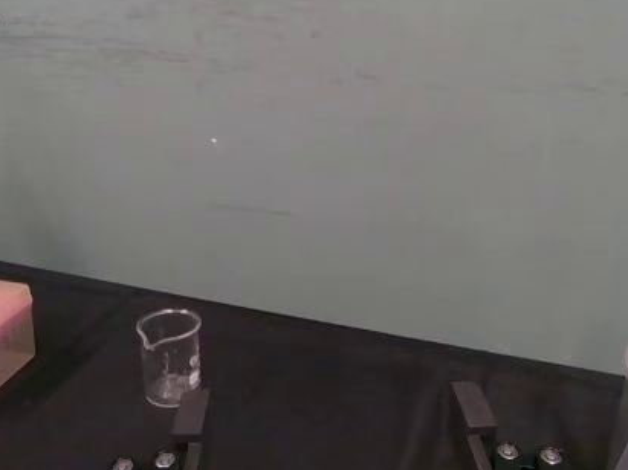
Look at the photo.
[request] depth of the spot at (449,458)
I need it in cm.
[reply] Approx. 35.1 cm.
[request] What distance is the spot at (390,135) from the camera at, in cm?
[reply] Approx. 69.4 cm.
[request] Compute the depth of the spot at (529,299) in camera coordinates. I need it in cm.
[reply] Approx. 71.8 cm.
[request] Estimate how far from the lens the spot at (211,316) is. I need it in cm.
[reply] Approx. 48.1 cm.
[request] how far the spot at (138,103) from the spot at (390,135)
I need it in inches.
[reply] Approx. 13.1 in.
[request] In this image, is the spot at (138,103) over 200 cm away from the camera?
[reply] No.
